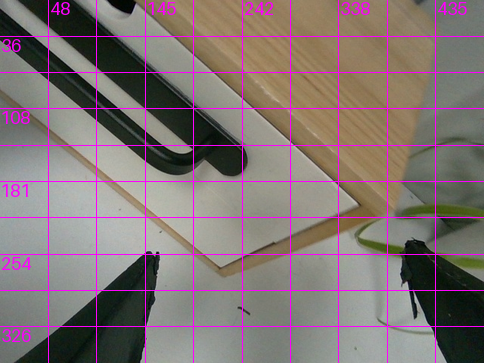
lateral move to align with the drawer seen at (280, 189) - Right: 13 millimetres.
